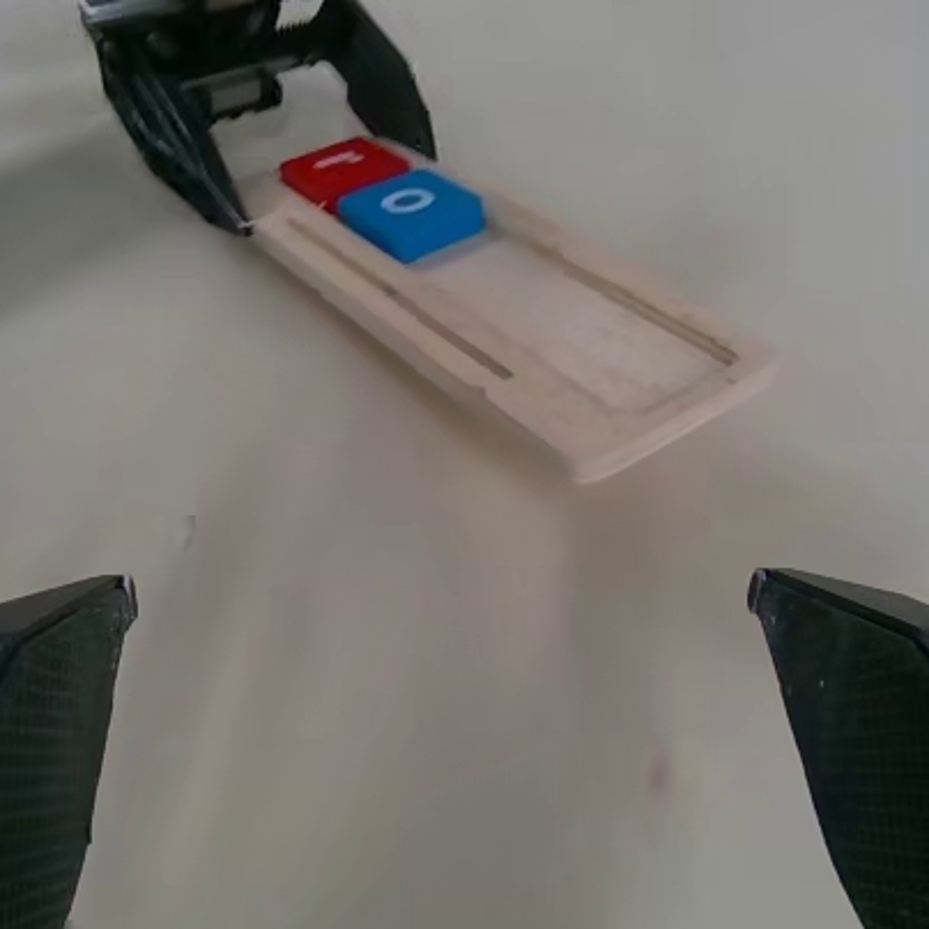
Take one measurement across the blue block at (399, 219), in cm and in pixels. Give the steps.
Real size: about 3.8 cm
Edges: (359, 233), (474, 195)
Size in pixels = sqrt((474 - 359)^2 + (233 - 195)^2) = 121 px
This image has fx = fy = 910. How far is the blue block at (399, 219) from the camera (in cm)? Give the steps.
Distance = focal length * real size / size in pixels = 910 * 3.8 / 121 = 28.6 cm
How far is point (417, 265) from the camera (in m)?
0.262
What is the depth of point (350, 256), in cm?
26.2
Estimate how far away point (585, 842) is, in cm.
15.9
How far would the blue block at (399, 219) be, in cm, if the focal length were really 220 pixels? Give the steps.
Distance = focal length * real size / size in pixels = 220 * 3.8 / 121 = 6.9 cm
